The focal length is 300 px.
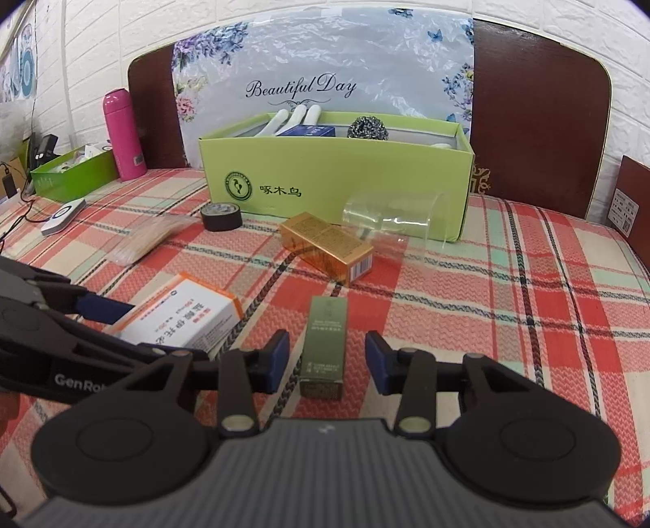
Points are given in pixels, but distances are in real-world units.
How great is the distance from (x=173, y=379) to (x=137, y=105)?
0.660 metres

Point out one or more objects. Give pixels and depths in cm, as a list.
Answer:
- green box (325, 345): 15.2 cm

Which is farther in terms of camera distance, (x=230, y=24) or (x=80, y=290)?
(x=230, y=24)

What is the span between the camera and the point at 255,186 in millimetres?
304

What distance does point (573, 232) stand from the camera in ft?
0.900

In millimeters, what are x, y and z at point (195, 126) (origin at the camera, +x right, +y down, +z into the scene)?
(-234, -245, 464)

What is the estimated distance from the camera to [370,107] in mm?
364

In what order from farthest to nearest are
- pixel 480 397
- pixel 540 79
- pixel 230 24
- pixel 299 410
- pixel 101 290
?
pixel 230 24 → pixel 540 79 → pixel 101 290 → pixel 299 410 → pixel 480 397

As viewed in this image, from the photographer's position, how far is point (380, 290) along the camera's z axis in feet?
0.740

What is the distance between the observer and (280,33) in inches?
13.19

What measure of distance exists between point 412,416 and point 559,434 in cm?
3.5

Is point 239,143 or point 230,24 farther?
point 230,24

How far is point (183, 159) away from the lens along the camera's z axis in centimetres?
52.0

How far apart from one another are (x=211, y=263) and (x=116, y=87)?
61.3 centimetres

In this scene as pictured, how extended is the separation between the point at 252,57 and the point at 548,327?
490mm

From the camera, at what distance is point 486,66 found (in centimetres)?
27.9

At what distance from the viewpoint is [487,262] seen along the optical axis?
0.247 m

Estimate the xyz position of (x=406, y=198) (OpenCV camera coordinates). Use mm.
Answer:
(69, -57, 247)
